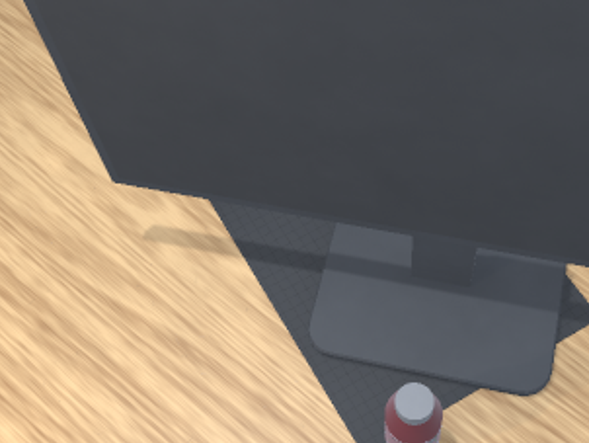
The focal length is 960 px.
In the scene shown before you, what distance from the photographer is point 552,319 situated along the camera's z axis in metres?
0.849

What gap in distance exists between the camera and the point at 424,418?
726 millimetres

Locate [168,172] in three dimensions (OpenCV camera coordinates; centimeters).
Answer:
(-10.5, -4.1, 80.4)

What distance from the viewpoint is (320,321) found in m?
0.868

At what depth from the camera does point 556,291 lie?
0.861m

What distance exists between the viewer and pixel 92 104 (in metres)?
0.739

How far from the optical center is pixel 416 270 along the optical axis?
0.869 metres

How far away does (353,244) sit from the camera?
0.904m

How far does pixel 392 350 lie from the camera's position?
848 mm

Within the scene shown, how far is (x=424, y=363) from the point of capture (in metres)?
0.839
